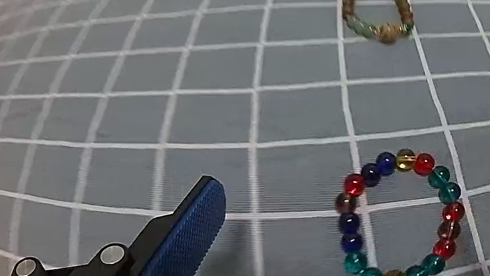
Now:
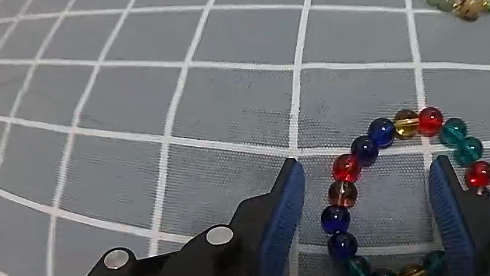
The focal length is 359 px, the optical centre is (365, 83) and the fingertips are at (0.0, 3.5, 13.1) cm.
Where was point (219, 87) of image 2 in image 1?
[199, 107]
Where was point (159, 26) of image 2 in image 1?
[150, 64]
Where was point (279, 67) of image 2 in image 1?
[242, 90]
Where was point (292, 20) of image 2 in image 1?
[251, 54]
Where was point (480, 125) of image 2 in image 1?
[393, 122]
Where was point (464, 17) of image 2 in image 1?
[384, 41]
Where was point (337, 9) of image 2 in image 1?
[285, 43]
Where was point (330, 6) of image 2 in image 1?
[279, 42]
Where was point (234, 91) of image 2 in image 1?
[210, 109]
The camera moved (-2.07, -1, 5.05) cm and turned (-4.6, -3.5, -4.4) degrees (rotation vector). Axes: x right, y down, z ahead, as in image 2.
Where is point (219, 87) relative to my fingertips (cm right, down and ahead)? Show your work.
In image 1: (199, 107)
Lens distortion: large, but it has little effect on this depth
Corrected for the turn = (199, 107) rotated by (4.6, 3.5, 4.4) degrees = (225, 66)
Disparity in y = 66 − 87 = -21 px
Pixels from centre = 66 − 83 = -17 px
Depth = (focal length × move down − pixels from centre × move ahead) / disparity = (359 × (-1) − (-17) × 5.05) / (-21) = (-359 − (-85.85)) / (-21) = -273.15 / (-21) = 13.0 cm
Right of the camera ≈ -5.6 cm
Down from the camera ≈ 0.2 cm
Offset = (right, down, depth) − fingertips = (-5.6, 0.2, 13.0) − (0.0, 3.5, 13.1) = (-5.6, -3.3, -0.1) cm
Between the fingers? no
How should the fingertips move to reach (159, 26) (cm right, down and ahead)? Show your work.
In image 1: (150, 64)
Lens distortion: too large to triangulate
Depth ≈ 15.4 cm
Right of the camera ≈ -10.2 cm
Down from the camera ≈ -2.8 cm
Offset = (right, down, depth) − fingertips = (-10.2, -2.8, 15.4) − (0.0, 3.5, 13.1) = (-10.2, -6.3, 2.3) cm
Between the fingers? no
